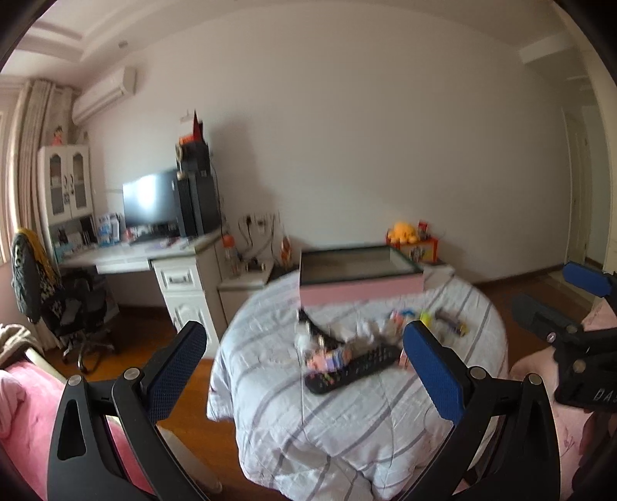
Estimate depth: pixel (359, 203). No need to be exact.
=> Looks like 153cm.
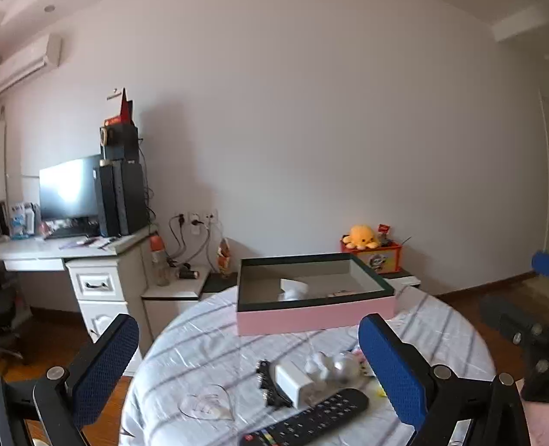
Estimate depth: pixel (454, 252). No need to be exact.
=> Looks like 167cm.
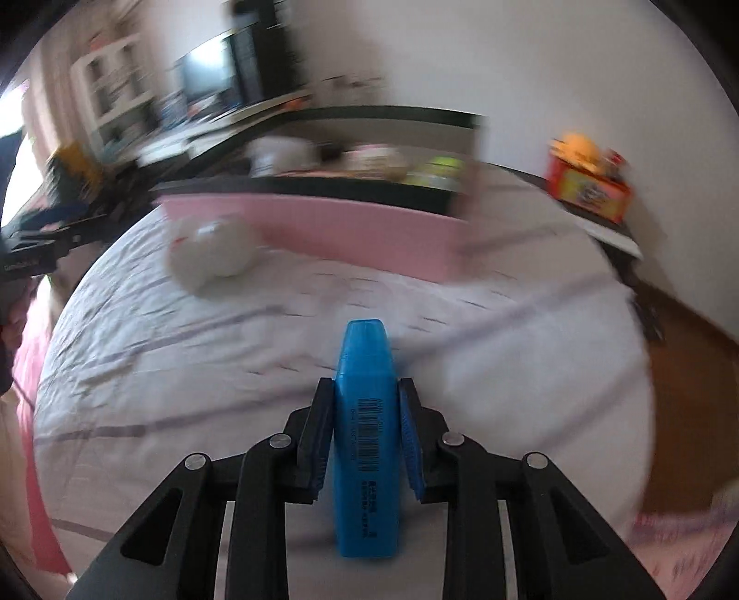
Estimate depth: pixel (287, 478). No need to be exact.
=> Looks like 6cm.
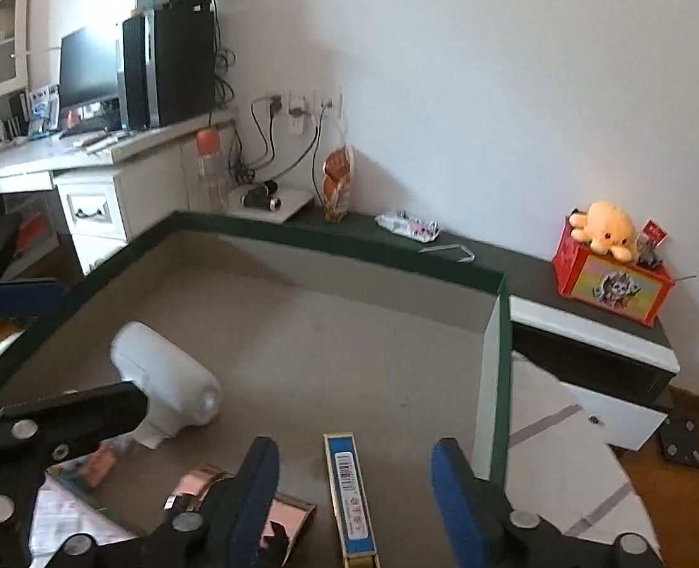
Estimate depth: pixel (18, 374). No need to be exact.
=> Looks like 17cm.
